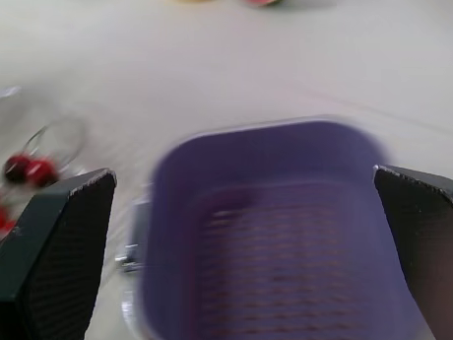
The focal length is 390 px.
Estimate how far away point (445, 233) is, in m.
0.071
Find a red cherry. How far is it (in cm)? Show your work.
Pixel: (40, 171)
Edges: (27, 172), (56, 172)
Size in the image = 56 - 27 = 29 px
Physical size ≈ 2.7 cm
Depth = focal length · physical size / size in the image = 390 · 2.7 / 29 = 36.3 cm
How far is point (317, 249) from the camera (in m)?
0.263
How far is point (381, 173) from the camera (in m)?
0.099
